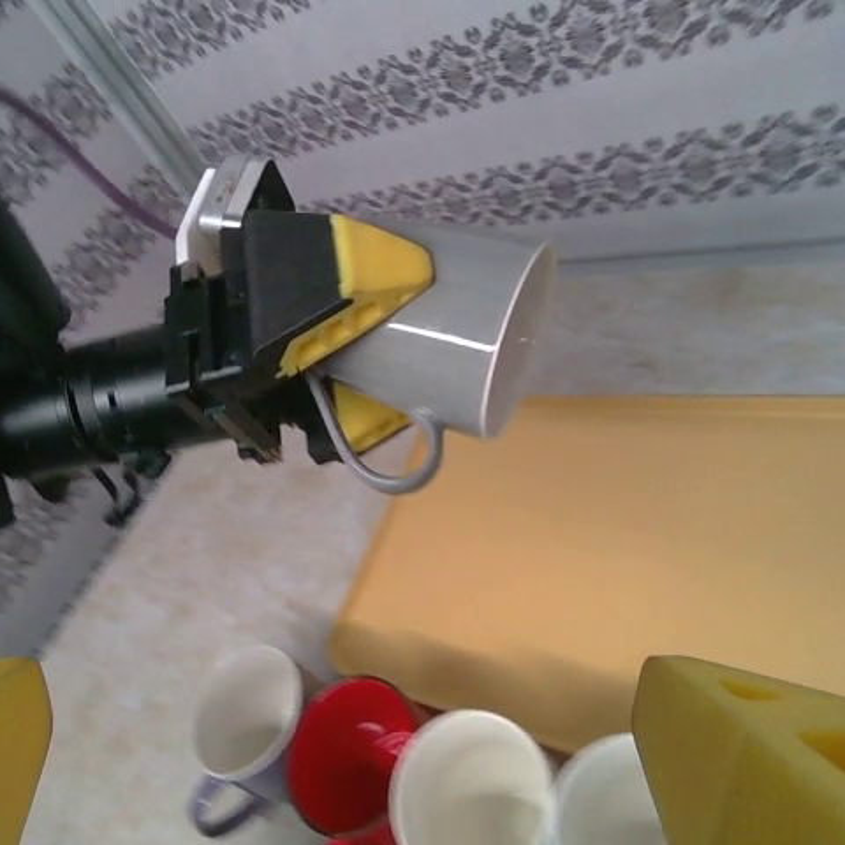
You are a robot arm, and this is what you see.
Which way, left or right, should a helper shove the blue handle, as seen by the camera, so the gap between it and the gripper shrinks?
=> right
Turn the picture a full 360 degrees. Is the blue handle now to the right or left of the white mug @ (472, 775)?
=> left
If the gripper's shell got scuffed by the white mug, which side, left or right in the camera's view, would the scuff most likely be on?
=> right
